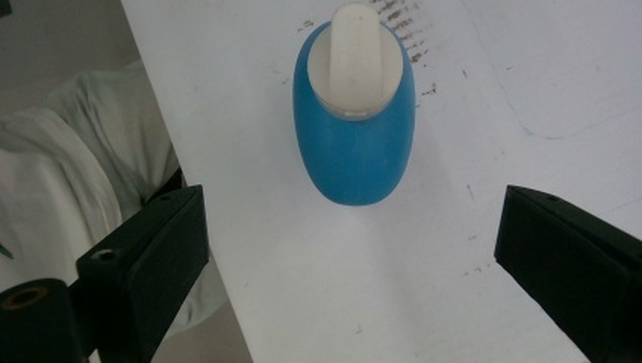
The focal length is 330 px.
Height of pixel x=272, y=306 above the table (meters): 0.000
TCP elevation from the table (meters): 0.186
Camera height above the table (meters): 0.299
